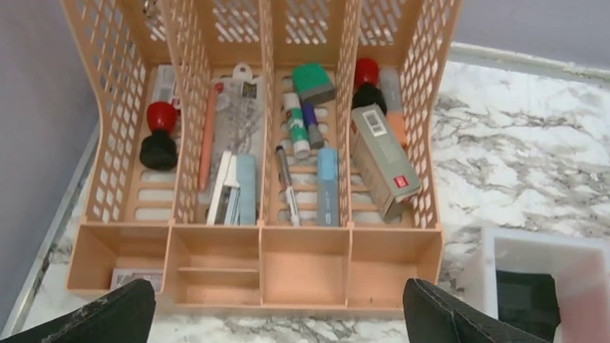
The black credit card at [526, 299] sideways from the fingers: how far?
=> Maybe 24.1 cm right.
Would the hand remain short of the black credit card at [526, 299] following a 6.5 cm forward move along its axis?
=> Yes
